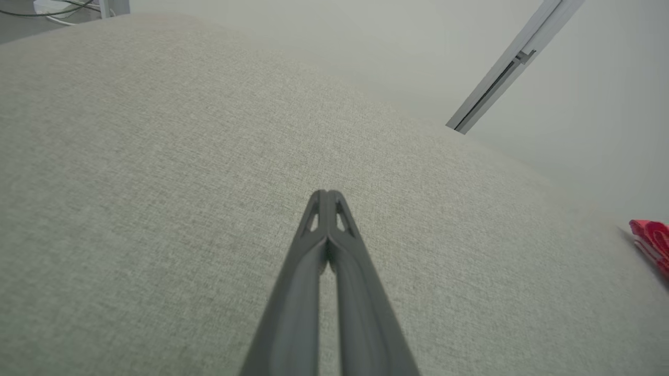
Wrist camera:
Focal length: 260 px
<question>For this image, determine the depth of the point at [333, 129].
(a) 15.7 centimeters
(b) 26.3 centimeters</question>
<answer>(b)</answer>
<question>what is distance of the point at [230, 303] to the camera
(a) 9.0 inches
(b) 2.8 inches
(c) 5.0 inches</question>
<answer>(c)</answer>
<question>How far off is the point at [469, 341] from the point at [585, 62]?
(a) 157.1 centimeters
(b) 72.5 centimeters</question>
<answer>(b)</answer>
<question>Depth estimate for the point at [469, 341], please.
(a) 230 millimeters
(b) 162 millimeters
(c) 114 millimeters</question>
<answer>(b)</answer>
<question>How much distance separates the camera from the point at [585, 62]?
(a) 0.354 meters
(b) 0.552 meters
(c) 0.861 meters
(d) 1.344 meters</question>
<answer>(b)</answer>
